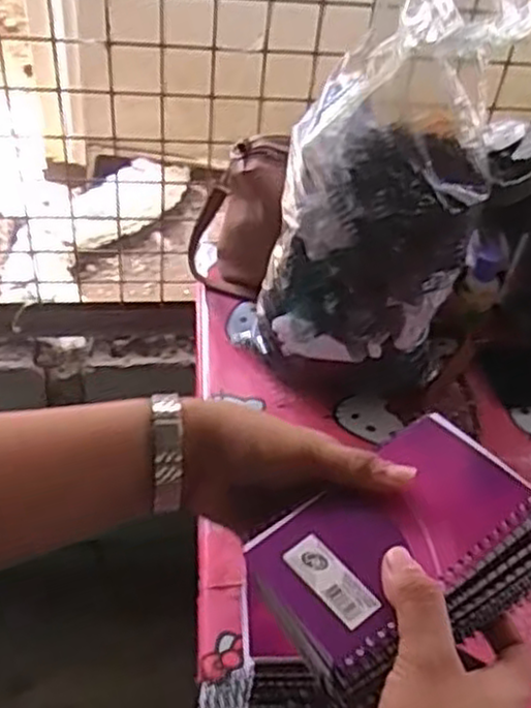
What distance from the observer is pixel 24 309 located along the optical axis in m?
1.032

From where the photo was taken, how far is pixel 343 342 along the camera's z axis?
688 millimetres

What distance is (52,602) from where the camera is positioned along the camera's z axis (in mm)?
1306

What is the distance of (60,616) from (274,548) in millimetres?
1043

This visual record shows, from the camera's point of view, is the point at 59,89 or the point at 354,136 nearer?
the point at 354,136

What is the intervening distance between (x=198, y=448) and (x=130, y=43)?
1.855 feet

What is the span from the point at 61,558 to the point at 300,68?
3.051ft

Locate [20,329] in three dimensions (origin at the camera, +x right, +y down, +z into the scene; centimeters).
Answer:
(-33.5, -3.3, 103.9)

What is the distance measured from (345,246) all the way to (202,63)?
31.8 cm

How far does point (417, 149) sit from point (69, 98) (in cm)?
43.9

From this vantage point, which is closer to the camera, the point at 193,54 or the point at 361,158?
the point at 361,158

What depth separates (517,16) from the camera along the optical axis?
0.570 meters

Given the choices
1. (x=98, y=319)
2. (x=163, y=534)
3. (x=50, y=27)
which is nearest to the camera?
(x=50, y=27)

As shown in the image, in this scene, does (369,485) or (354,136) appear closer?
(369,485)

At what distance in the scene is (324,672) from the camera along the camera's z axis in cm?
33.5

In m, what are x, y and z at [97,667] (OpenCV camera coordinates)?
(-0.277, 0.517, 1.239)

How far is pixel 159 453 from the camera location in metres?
0.402

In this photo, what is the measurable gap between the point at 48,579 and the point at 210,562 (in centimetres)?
82.9

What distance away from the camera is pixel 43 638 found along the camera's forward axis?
4.156 ft

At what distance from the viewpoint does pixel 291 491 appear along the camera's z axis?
0.407 meters

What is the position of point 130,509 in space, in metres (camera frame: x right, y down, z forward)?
(-0.074, 0.085, 0.414)

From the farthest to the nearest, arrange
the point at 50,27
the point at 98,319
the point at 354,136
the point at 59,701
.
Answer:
the point at 59,701 > the point at 98,319 > the point at 50,27 > the point at 354,136

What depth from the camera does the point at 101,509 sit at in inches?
16.13
